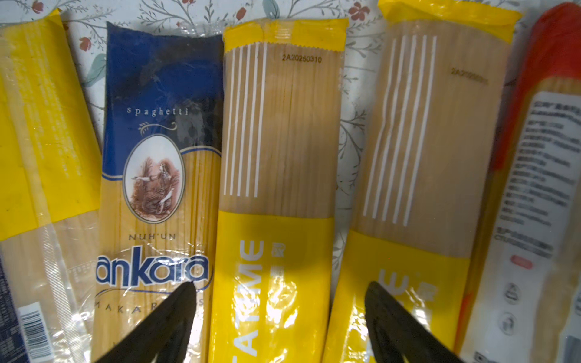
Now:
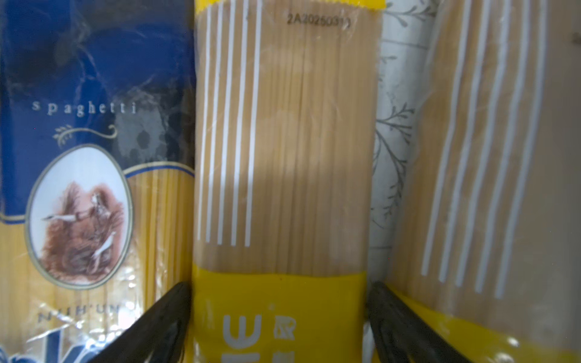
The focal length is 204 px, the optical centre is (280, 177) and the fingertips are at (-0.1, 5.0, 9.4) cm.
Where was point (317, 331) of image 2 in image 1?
[299, 252]
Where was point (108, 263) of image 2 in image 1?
[169, 208]
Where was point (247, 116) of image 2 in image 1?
[256, 117]
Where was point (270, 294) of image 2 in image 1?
[269, 227]
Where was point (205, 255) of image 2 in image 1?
[229, 203]
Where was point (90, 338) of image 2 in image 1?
[157, 253]
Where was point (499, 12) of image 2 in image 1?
[408, 55]
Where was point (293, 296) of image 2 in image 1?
[284, 229]
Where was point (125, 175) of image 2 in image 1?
[180, 153]
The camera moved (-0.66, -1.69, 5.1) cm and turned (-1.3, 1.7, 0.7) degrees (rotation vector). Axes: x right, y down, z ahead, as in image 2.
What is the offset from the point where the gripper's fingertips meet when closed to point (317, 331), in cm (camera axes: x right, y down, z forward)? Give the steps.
In image 1: (299, 252)
Lens distortion: small
Corrected for the turn = (299, 252) rotated by (1.3, -1.7, -0.7) degrees = (294, 246)
Disparity in y = 246 - 331 = -85 px
Pixels from centre = 246 - 177 = 69 px
Depth = (focal length · move down - pixels from centre · move ahead) / disparity = (204 · (-1.69) - 69 · 5.1) / (-85) = (-344.76 - 351.9) / (-85) = -696.66 / (-85) = 8.2 cm
Right of the camera ≈ 1.5 cm
Down from the camera ≈ 5.8 cm
From the fingertips = (right, down, depth) - fingertips = (1.5, 5.8, 8.2) - (-0.1, 5.0, 9.4) = (1.6, 0.8, -1.2) cm
Would the fingertips close on that exact spot? yes
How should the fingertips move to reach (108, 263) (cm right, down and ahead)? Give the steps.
In image 1: (169, 208)
Lens distortion: small
Corrected for the turn = (169, 208) rotated by (1.3, -1.7, -0.7) degrees = (162, 205)
Disparity in y = 205 - 263 = -58 px
Pixels from centre = 205 - 177 = 28 px
Depth = (focal length · move down - pixels from centre · move ahead) / disparity = (204 · (-1.69) - 28 · 5.1) / (-58) = (-344.76 - 142.8) / (-58) = -487.56 / (-58) = 8.4 cm
Right of the camera = (x - centre x) · depth / focal length = (108 - 280) · 8.4 / 204 = -7.1 cm
Down from the camera = (y - centre y) · depth / focal length = (263 - 177) · 8.4 / 204 = 3.5 cm
From the fingertips = (right, down, depth) - fingertips = (-7.1, 3.5, 8.4) - (-0.1, 5.0, 9.4) = (-7.0, -1.5, -1.0) cm
Would the fingertips close on that exact spot? no
